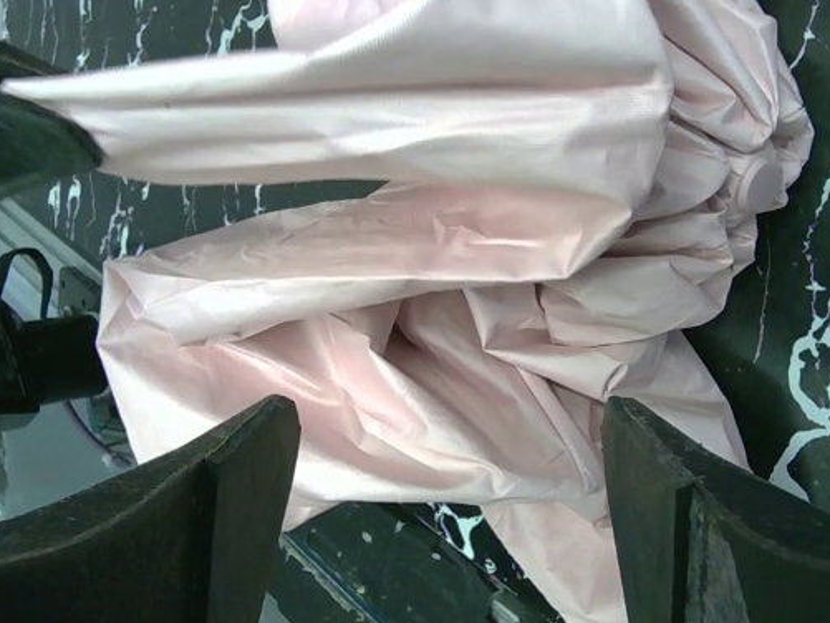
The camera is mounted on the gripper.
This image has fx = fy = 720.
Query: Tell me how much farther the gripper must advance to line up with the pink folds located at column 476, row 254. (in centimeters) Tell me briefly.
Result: Approximately 4.2 centimetres.
